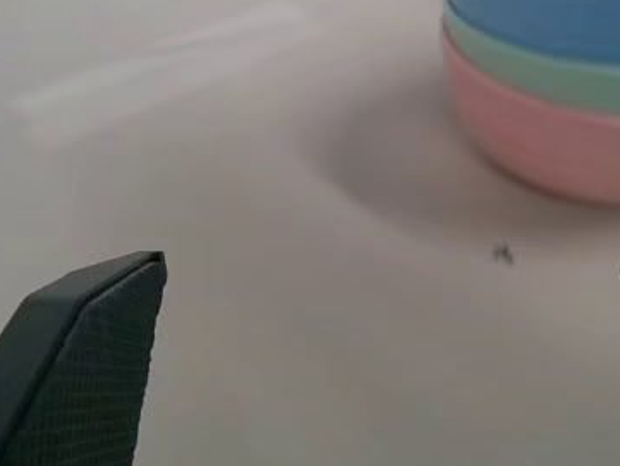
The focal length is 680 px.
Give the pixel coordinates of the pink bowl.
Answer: (x=607, y=150)
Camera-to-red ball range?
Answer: Not in this picture
